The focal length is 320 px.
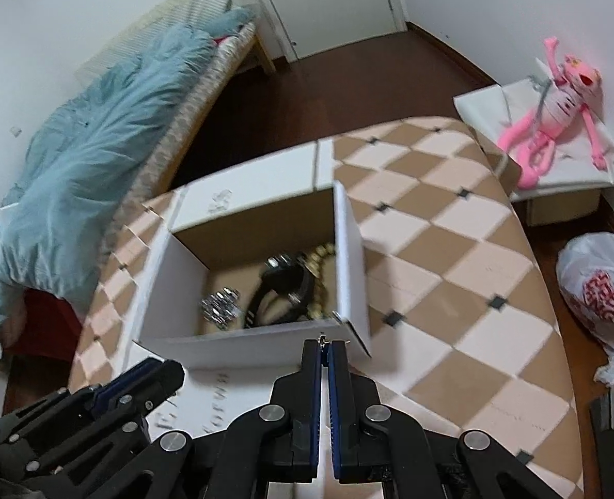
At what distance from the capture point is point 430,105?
117.7cm

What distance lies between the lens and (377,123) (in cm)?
120.6

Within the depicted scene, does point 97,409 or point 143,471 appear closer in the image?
point 143,471

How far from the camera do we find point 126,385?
0.141 meters

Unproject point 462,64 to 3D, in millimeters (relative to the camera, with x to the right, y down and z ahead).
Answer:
(754, -937, 1251)

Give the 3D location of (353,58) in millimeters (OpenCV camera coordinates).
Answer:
(286, -1243, 1786)

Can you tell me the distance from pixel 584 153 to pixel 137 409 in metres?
0.894

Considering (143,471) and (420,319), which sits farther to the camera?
(420,319)

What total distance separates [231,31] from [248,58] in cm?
69.7

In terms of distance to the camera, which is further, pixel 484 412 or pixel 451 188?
pixel 451 188

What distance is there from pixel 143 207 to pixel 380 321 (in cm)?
47.1

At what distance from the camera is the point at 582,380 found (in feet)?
1.395

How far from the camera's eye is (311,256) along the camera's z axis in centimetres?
30.2

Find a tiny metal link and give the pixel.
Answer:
[323, 341]

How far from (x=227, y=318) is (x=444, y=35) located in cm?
181.1

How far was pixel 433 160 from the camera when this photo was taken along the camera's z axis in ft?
1.065

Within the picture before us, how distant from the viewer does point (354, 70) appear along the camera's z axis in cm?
164.6

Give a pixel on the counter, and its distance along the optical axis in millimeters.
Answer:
(428, 278), 246 millimeters

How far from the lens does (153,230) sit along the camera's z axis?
45.6cm
